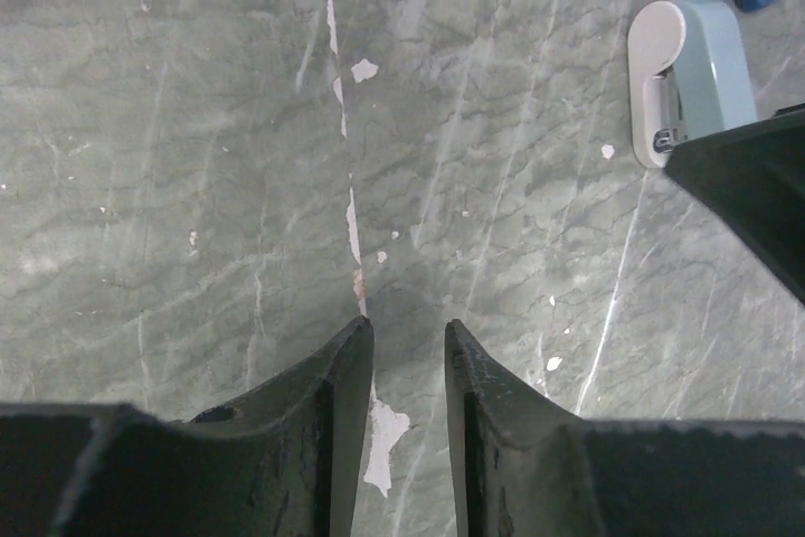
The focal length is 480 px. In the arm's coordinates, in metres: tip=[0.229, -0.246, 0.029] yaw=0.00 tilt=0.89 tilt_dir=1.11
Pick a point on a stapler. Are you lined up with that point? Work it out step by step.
Stapler: at (690, 78)
Where the gripper would land if lowered vertically: (378, 314)
Offset right in the image ≈ 0.119 m
Offset up in the image ≈ 0.089 m
Image right, in the arm's axes = (cos(yaw), sin(yaw)) = (cos(0.00), sin(0.00)) = (1.000, 0.000)
Image up, in the arm's axes = (-sin(yaw), cos(yaw)) = (0.000, 1.000)
Move = offset right × image right + offset up × image up = 0.119 × (1.000, 0.000) + 0.089 × (0.000, 1.000) = (0.119, 0.089) m
Target = tip + move = (0.229, -0.246) + (0.119, 0.089) = (0.348, -0.157) m
Distance to move = √(0.119² + 0.089²) = 0.149 m
Lined up (within 0.02 m)? 0.149 ≥ 0.02, so no
